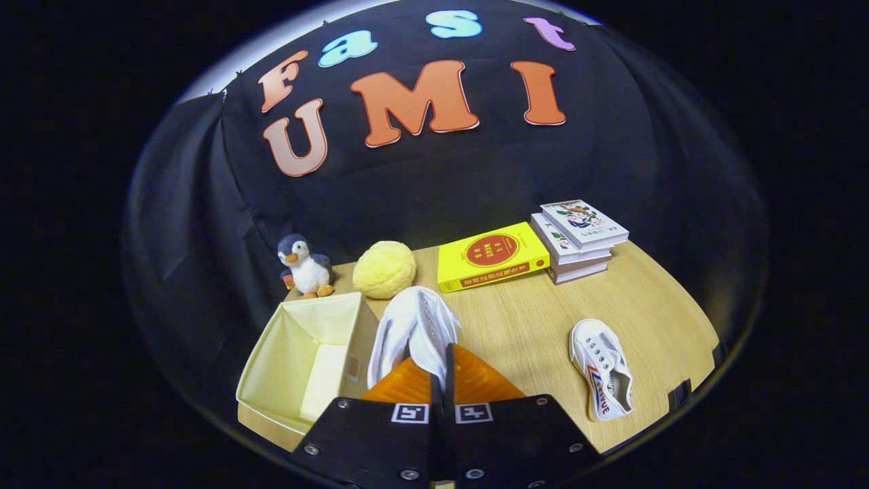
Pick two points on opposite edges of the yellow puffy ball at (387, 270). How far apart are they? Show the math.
Actual size ≈ 15.4 cm
Opposite edges: (353, 270), (416, 270)
Size in the image = 416 − 353 = 63 px
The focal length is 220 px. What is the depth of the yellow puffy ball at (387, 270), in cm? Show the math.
Distance from the camera = focal length × actual size ÷ size in the image = 220 × 15.4 ÷ 63 = 53.8 cm
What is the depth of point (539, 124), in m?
0.540
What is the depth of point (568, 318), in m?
0.365
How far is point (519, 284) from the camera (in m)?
0.483
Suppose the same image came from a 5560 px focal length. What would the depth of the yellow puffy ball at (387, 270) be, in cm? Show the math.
Distance from the camera = focal length × actual size ÷ size in the image = 5560 × 15.4 ÷ 63 = 1359.1 cm
